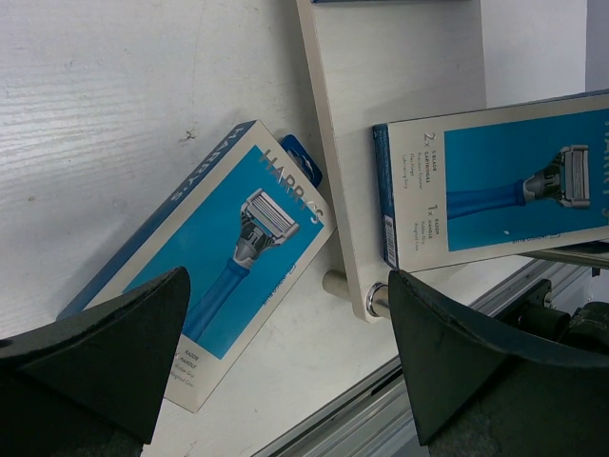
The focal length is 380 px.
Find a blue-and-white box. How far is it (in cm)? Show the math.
Position in the image: (245, 223)
Endpoints: (153, 214), (274, 307)
Apparent span = √((274 − 153)² + (307 − 214)²) = 153 px
True span ≈ 11.3 cm
Distance from the camera = focal length × true span / apparent span = 380 × 11.3 / 153 = 28.1 cm
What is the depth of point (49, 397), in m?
0.067
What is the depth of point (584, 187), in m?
0.284
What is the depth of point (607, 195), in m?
0.286
